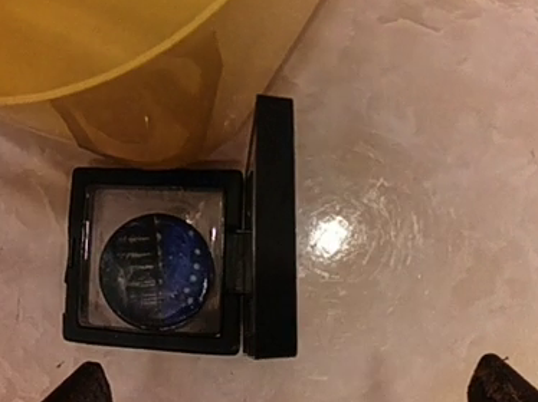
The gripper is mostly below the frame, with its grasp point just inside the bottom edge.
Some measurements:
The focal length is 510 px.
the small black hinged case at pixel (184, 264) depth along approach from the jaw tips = 77mm
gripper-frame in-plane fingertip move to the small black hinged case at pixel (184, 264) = 36mm to the left, 32mm down
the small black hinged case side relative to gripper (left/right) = left
